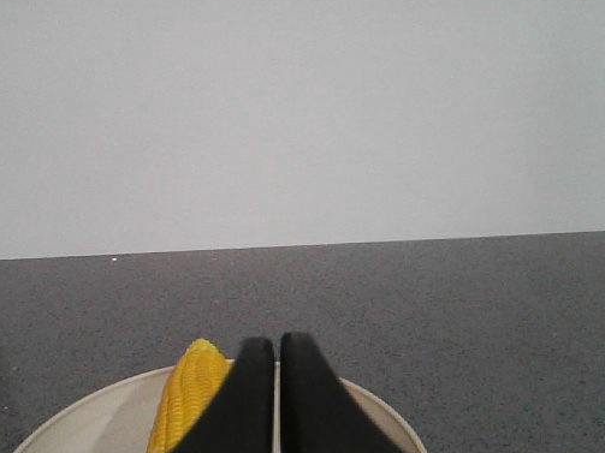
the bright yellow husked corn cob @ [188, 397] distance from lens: 11.1 in
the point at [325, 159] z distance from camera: 26.2 in
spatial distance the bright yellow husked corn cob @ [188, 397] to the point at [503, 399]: 8.1 in
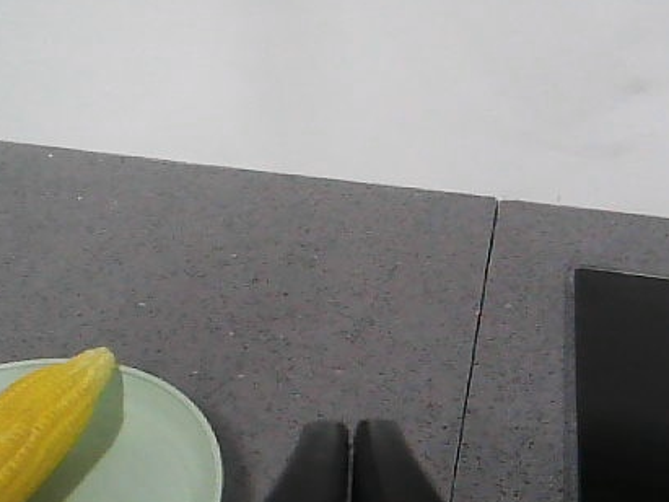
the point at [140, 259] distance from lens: 23.1 in
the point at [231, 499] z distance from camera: 15.5 in
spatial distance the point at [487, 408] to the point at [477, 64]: 11.3 in
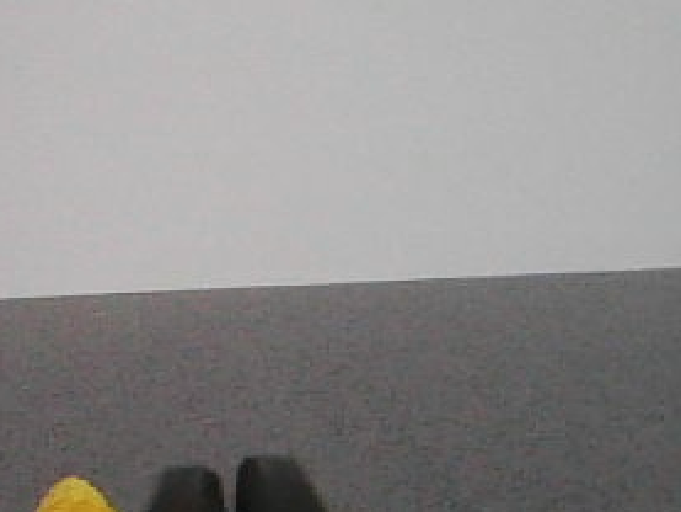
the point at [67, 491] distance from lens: 13.4 in
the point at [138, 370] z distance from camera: 22.0 in
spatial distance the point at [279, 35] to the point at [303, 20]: 0.6 in
